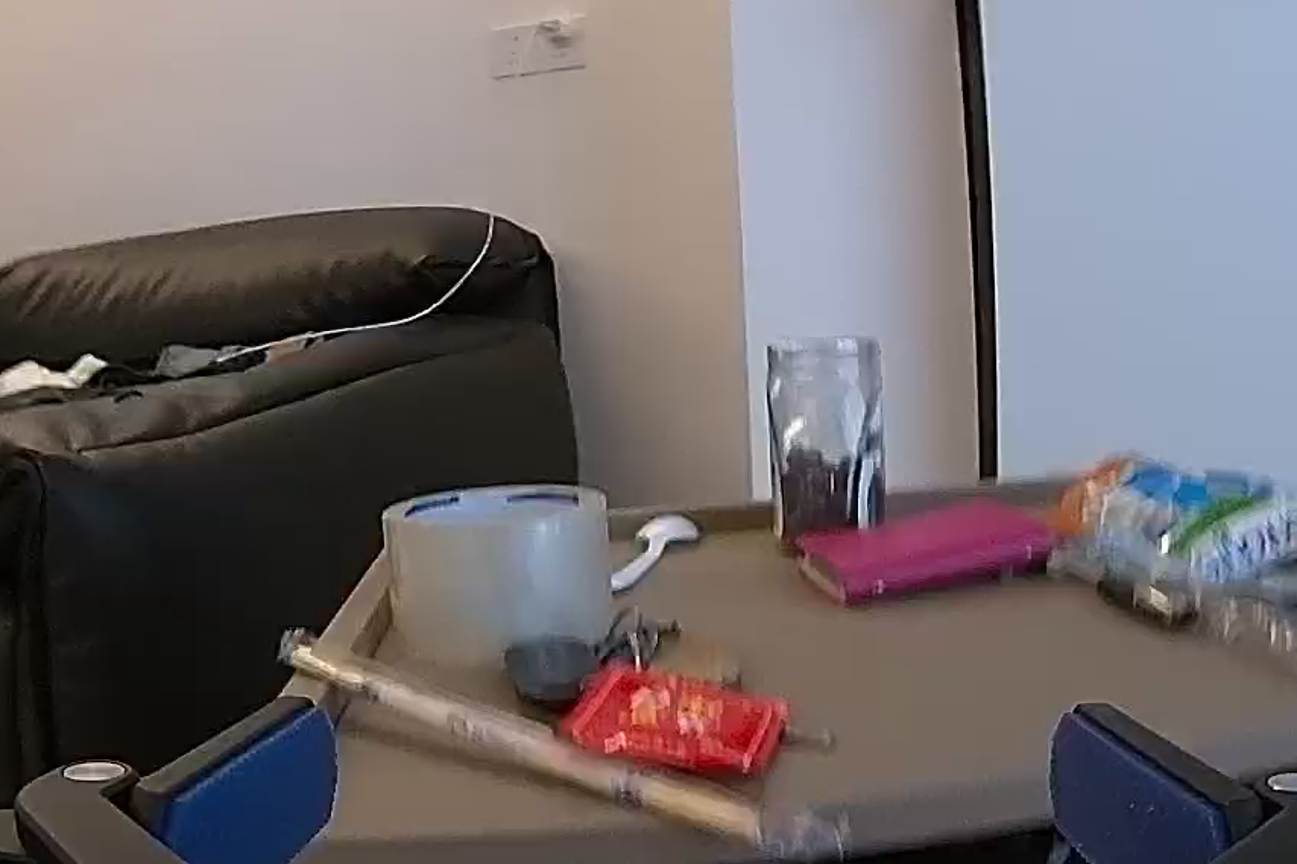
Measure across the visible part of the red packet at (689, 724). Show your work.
Actual size ≈ 5.9 cm
Opposite edges: (579, 702), (778, 742)
Size in the image = √((778 − 579)² + (742 − 702)²) = 203 px
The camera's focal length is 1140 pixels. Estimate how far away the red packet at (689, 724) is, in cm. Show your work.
Distance = focal length × actual size / size in the image = 1140 × 5.9 / 203 = 33.1 cm
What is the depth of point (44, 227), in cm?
211.5
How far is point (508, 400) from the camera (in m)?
1.425
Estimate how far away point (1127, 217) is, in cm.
101.2
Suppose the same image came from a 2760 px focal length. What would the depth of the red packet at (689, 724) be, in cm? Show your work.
Distance = focal length × actual size / size in the image = 2760 × 5.9 / 203 = 80.2 cm
